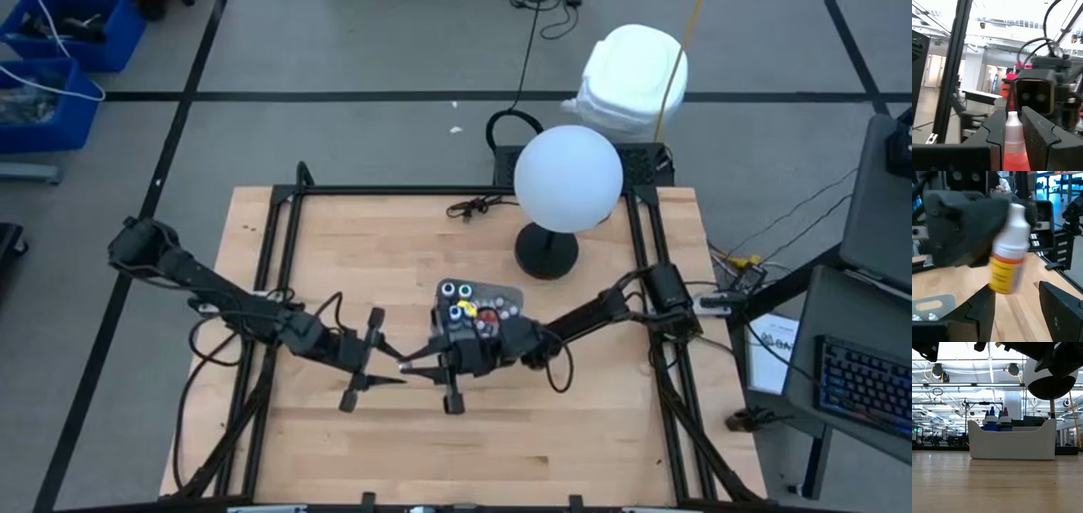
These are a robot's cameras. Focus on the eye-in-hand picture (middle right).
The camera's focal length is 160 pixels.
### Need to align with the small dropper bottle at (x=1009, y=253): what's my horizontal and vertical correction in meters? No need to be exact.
left: 0.01; up: 0.03

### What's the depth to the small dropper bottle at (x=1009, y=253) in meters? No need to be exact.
0.08

